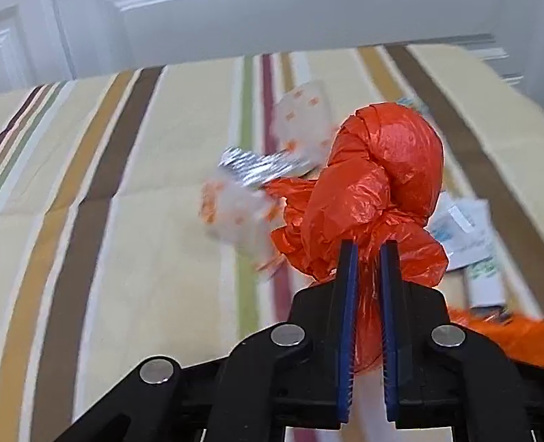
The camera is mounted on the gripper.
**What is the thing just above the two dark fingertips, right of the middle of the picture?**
It is a crumpled, shiny red piece of plastic, like a bag or wrapper.

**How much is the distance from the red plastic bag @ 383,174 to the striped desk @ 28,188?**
approx. 32.2 centimeters

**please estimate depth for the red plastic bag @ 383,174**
approx. 12.5 centimeters

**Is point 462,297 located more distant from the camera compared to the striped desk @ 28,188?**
no

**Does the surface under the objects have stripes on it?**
Yes, it does.

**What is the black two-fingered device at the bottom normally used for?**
It is used for gripping and picking up objects.

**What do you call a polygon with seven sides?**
A polygon with seven sides is called a heptagon.

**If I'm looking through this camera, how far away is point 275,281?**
approx. 23.8 centimeters

